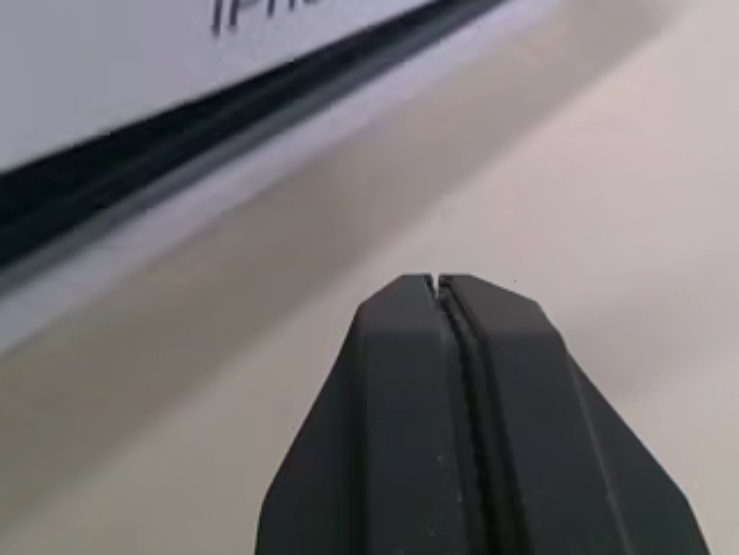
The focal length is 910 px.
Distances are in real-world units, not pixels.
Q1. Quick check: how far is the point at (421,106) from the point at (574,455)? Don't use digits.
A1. nine centimetres

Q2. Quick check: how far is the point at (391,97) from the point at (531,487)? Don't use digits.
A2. eight centimetres

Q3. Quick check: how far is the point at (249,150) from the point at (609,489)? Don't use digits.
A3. six centimetres

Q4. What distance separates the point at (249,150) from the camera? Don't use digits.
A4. eleven centimetres

